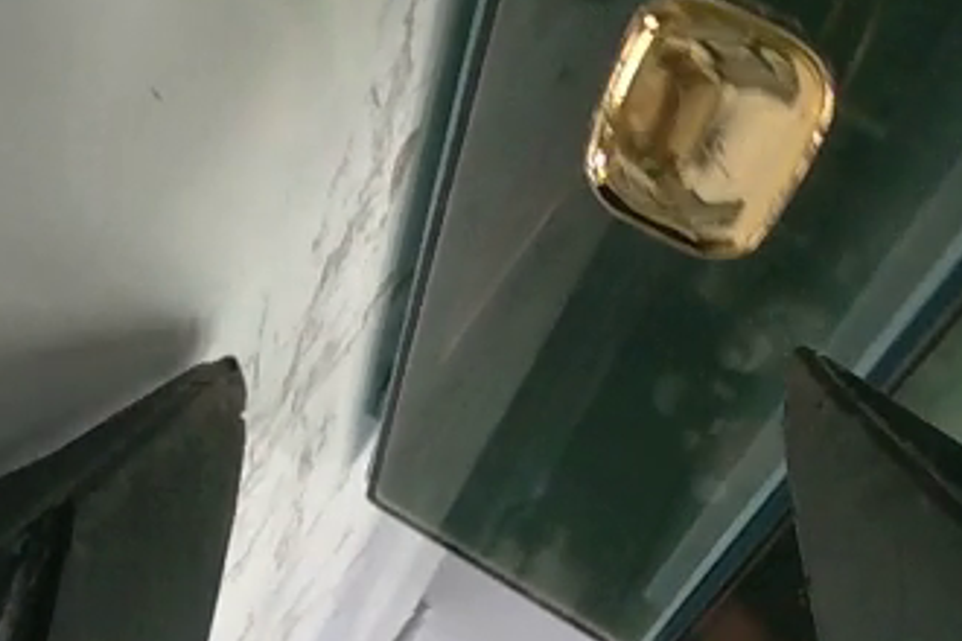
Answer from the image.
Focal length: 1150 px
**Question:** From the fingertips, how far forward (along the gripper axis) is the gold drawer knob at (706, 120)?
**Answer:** 27 millimeters

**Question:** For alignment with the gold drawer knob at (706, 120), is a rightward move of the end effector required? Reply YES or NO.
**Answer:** YES

